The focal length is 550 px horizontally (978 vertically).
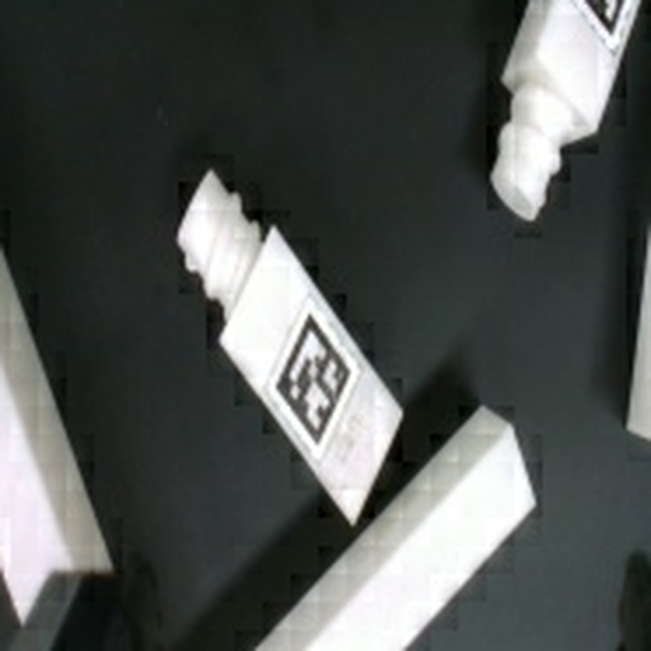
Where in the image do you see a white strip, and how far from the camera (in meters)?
(8,386), 0.190 meters

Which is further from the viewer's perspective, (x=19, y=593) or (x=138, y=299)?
(x=138, y=299)

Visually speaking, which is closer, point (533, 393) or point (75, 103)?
point (75, 103)

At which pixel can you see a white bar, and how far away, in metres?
(393, 579), 0.205 metres

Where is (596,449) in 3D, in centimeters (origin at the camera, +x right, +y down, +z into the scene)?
(12.2, 3.1, 24.4)

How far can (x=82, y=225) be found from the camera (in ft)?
0.725

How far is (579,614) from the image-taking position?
0.807 ft

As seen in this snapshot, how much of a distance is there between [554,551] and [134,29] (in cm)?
21.6

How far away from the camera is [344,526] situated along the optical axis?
23.3 centimetres

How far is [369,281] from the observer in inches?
9.14

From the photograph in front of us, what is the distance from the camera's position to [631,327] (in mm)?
244

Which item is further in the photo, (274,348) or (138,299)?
(138,299)

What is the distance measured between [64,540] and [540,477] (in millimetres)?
190

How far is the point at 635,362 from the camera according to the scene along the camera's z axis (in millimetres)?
245

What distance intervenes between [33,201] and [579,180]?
226 millimetres

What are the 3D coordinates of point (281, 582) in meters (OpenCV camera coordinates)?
(-0.018, 0.060, 0.233)

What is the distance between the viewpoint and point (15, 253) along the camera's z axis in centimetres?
21.9

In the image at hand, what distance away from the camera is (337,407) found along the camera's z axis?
0.662 ft

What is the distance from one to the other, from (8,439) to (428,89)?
17.3 centimetres
